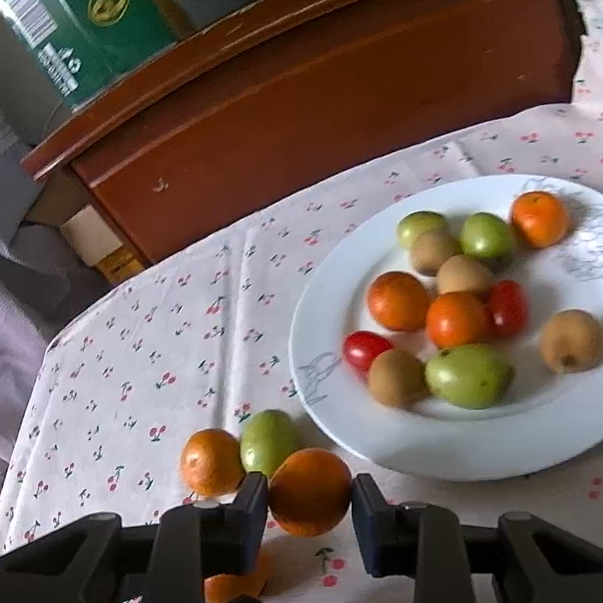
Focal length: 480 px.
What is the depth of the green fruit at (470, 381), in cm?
19.9
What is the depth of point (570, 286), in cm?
21.2
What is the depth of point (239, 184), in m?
0.384
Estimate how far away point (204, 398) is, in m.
0.294
